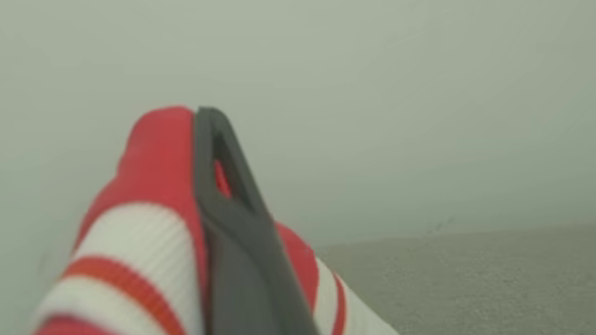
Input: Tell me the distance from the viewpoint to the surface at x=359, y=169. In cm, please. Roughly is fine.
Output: 76cm
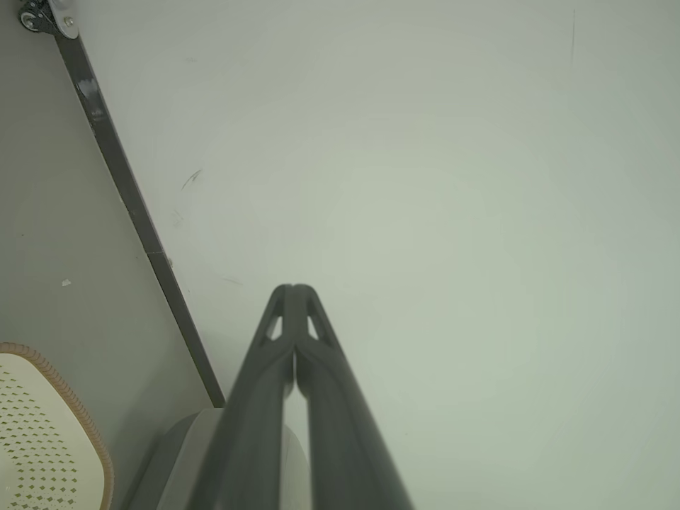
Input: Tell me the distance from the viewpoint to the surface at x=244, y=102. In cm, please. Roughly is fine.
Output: 59cm
